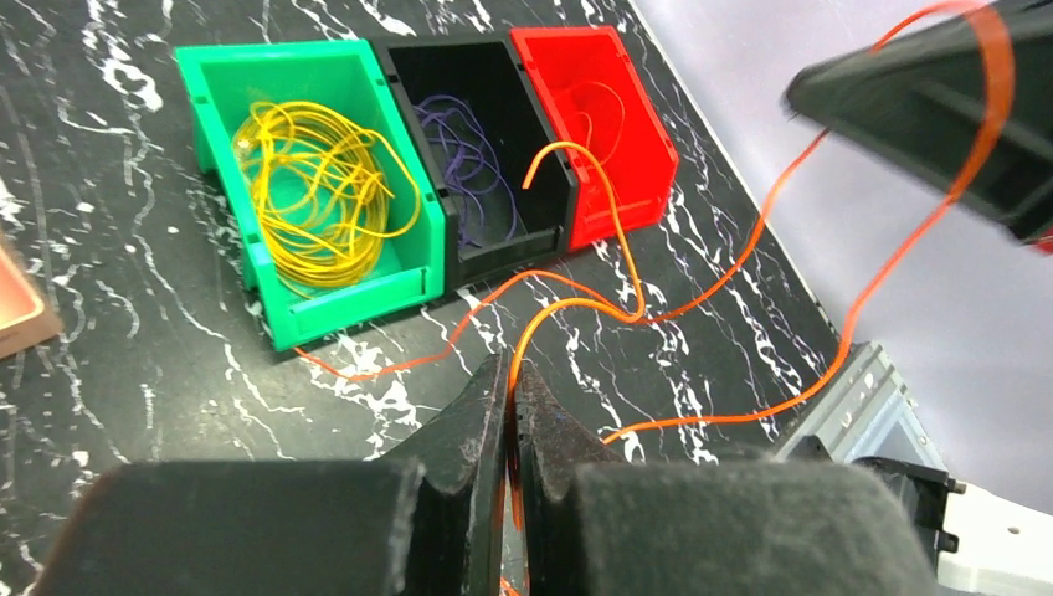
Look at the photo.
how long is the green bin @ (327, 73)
Approx. 0.183 m.
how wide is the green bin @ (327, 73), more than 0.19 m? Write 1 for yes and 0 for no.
0
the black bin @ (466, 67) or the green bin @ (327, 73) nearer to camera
The green bin.
